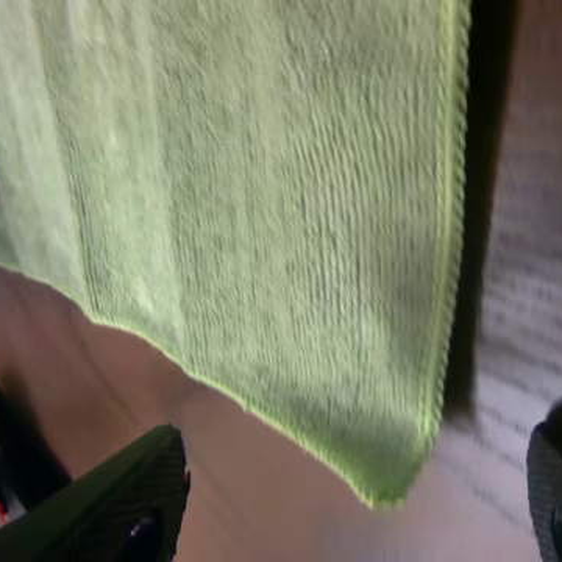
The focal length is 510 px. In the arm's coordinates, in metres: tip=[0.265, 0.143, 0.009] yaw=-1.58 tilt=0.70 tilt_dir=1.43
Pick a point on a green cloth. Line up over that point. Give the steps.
Green cloth: pixel (216, 139)
Going straight down, the gripper lands at: (410, 416)
Offset right in the picture ≈ -0.066 m
Offset up in the picture ≈ 0.055 m
Picture right, in the arm's axes = (cos(yaw), sin(yaw)) = (cos(-1.58), sin(-1.58)) = (-0.009, -1.000)
Picture up, in the arm's axes = (-sin(yaw), cos(yaw)) = (1.000, -0.009)
Move = offset right * picture right + offset up * picture up = -0.066 * (-0.009, -1.000) + 0.055 * (1.000, -0.009) = (0.056, 0.066) m
Goal = tip + move = (0.265, 0.143) + (0.056, 0.066) = (0.321, 0.209) m
Distance to move = sqrt(0.056^2 + 0.066^2) = 0.087 m
Lined up before the move (within 0.02 m)? 0.087 >= 0.02, so no
